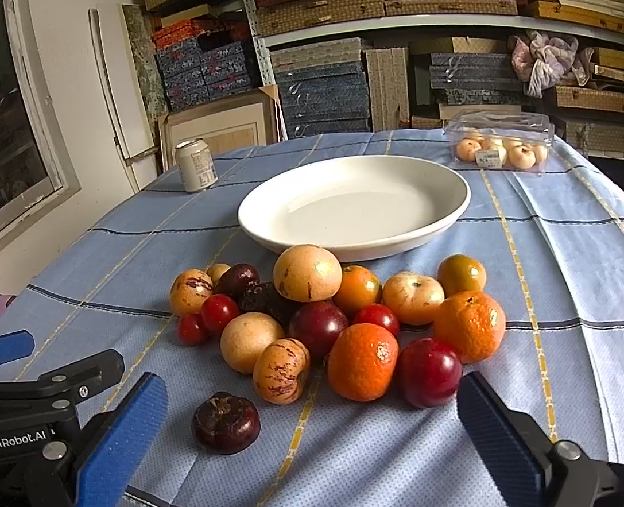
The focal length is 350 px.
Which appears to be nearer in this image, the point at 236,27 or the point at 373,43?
the point at 373,43

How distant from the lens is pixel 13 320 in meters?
0.347

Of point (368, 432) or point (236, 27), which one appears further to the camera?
point (236, 27)

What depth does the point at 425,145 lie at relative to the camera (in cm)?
60.6

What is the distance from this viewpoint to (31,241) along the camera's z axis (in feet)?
3.452

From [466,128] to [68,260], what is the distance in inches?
26.13

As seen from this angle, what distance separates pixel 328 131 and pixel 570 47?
114.2cm

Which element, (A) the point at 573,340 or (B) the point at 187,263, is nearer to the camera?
(A) the point at 573,340

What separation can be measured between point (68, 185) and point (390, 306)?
1.601 meters

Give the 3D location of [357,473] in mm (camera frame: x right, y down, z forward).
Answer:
(24, 116, 160)

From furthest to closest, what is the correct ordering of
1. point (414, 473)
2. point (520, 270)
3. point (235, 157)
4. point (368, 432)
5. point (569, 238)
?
1. point (235, 157)
2. point (569, 238)
3. point (520, 270)
4. point (368, 432)
5. point (414, 473)

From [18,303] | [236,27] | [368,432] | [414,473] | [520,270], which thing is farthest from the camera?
[236,27]

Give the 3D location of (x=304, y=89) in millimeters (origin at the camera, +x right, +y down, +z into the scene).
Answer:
(-32, -720, 1430)

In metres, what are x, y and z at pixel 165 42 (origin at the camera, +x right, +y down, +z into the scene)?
(-0.759, -1.122, 1.498)

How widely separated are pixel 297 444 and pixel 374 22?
57.10 inches

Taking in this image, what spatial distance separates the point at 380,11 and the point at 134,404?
4.856 ft

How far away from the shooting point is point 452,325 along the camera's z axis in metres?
0.200

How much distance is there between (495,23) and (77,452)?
1550mm

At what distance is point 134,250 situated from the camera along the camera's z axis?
45.6 centimetres

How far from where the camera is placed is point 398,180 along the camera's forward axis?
459 millimetres

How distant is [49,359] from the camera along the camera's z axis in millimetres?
283

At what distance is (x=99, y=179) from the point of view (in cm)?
137.3

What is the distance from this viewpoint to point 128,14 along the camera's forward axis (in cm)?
131.5
